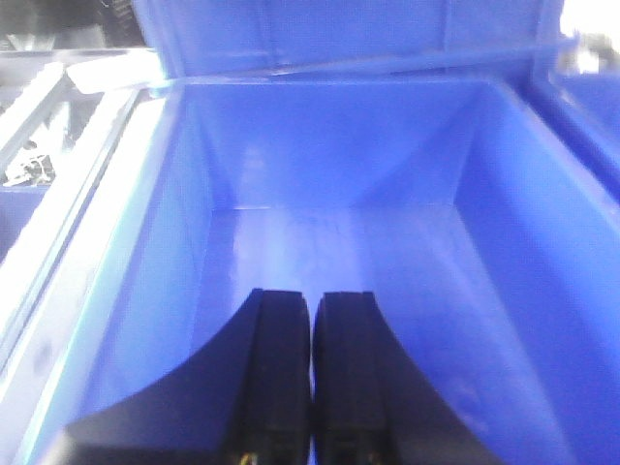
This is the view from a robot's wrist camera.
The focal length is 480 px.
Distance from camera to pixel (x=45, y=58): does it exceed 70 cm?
Yes
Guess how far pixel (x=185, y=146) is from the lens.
45.8 cm
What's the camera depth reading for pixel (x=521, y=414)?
39.4 cm
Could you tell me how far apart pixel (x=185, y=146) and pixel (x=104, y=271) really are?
19.9 cm
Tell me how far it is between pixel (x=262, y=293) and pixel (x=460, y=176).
51.3 cm
